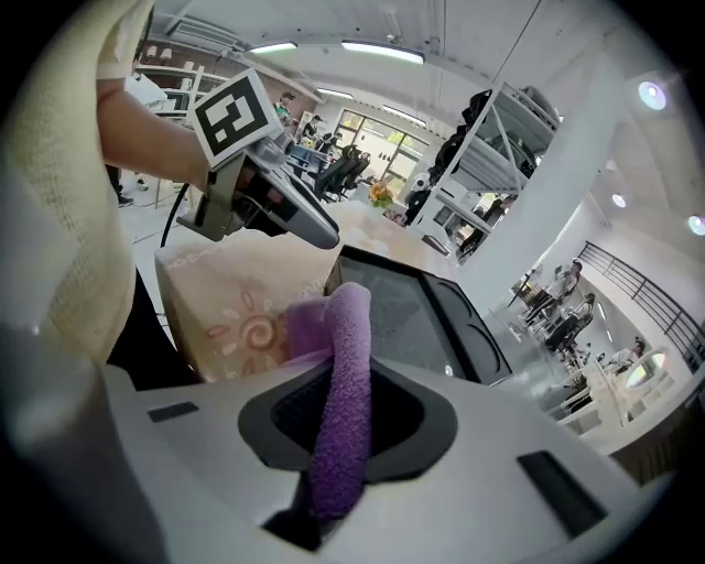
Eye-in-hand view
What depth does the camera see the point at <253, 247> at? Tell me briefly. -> Estimated at 26 centimetres.
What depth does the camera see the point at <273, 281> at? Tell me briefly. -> Estimated at 23 centimetres.
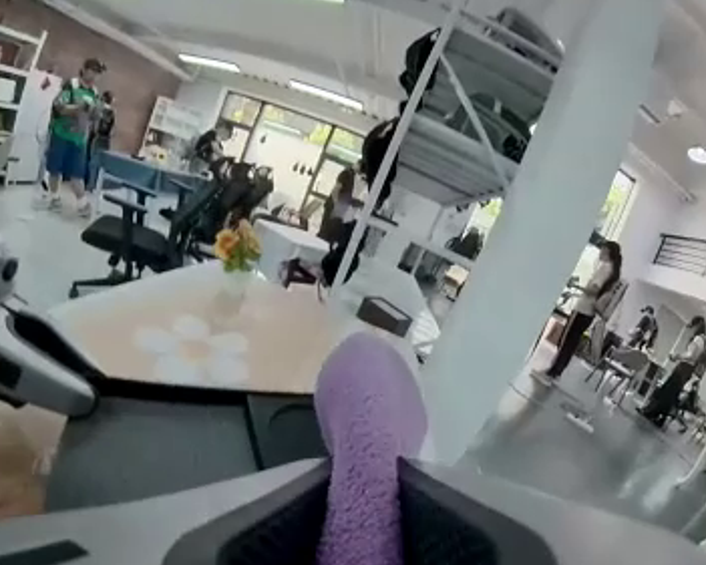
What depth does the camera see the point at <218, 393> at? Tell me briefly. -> Estimated at 25 centimetres.
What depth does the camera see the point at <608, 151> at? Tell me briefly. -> Estimated at 73 centimetres.
